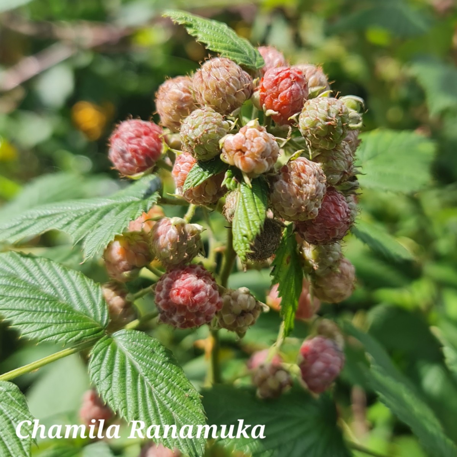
Input: Length of the green leaf underside seen at 288,278 (longest side)? [centimetres]
Output: 2.4 cm
Input: 2.7 cm of clearance, enough for the unripe green raspberry seen at 298,190? (yes/no)
Output: yes
Input: Quick check: width of the red ripe raspberry seen at 187,297? [centimetres]
Output: 1.4 cm
Input: the depth at the unripe green raspberry seen at 298,190? [centimetres]
Output: 14.7 cm
